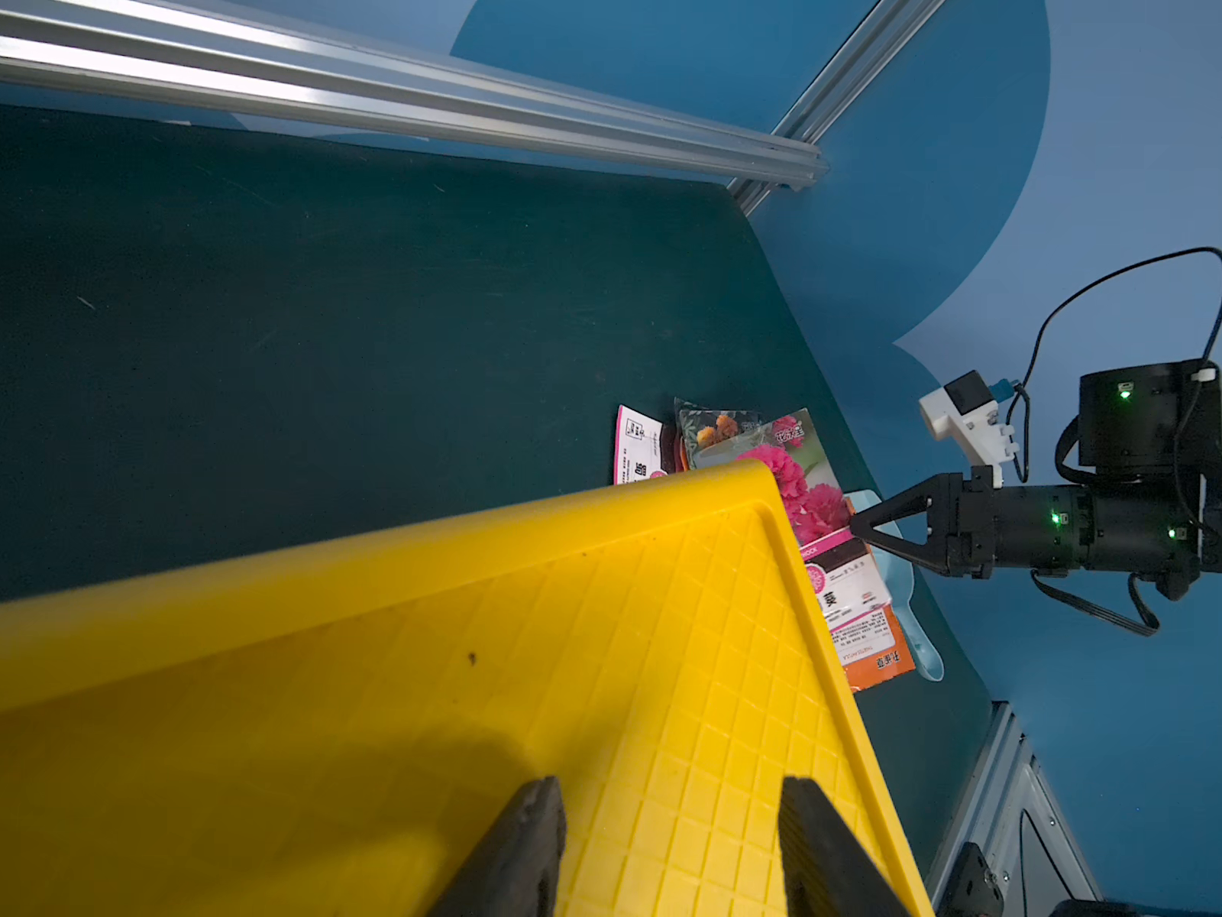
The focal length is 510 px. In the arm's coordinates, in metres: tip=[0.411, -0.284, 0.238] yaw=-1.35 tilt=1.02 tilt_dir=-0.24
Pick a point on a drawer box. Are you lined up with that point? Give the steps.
Drawer box: at (425, 675)
Where the gripper would land if lowered vertically: (622, 769)
Offset right in the picture ≈ -0.041 m
Offset up in the picture ≈ 0.016 m
Picture right, in the arm's axes = (cos(yaw), sin(yaw)) = (cos(-1.35), sin(-1.35)) = (0.219, -0.976)
Picture up, in the arm's axes = (-sin(yaw), cos(yaw)) = (0.976, 0.219)
Move = offset right * picture right + offset up * picture up = -0.041 * (0.219, -0.976) + 0.016 * (0.976, 0.219) = (0.007, 0.044) m
Goal = tip + move = (0.411, -0.284) + (0.007, 0.044) = (0.418, -0.240) m
Distance to move = sqrt(0.007^2 + 0.044^2) = 0.045 m
Lined up (within 0.02 m)? 0.045 >= 0.02, so no
